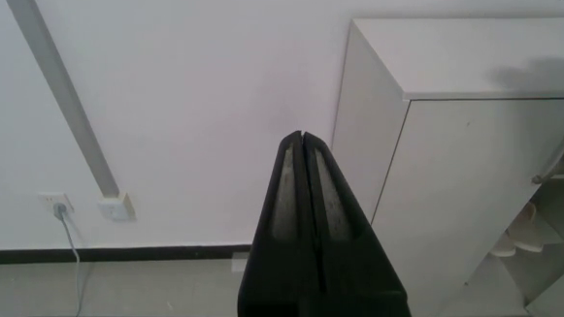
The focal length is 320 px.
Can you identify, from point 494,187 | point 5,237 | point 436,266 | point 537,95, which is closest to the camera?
point 537,95

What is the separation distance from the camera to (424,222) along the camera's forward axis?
1.836 feet

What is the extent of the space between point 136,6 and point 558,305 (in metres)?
1.174

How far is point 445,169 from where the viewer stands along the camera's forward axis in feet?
1.554

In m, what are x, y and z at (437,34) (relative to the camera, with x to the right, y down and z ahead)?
(0.269, -0.216, 0.547)

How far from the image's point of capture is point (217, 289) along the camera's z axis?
3.301 feet

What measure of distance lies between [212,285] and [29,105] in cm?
71.1

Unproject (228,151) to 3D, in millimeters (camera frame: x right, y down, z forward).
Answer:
(-138, -18, 804)

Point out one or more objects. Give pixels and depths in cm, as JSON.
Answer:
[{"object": "wall socket", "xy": [56, 206], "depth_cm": 86.8}]

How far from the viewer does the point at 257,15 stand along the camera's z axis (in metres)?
0.616

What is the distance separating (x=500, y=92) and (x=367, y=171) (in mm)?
224

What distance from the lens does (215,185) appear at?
873 millimetres

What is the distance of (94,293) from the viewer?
0.978m

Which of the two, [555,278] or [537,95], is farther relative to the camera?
[555,278]

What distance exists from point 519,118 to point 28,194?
3.659ft

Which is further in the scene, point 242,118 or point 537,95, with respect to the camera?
point 242,118

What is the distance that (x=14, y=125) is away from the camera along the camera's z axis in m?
0.713

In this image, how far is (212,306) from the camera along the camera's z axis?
0.972m
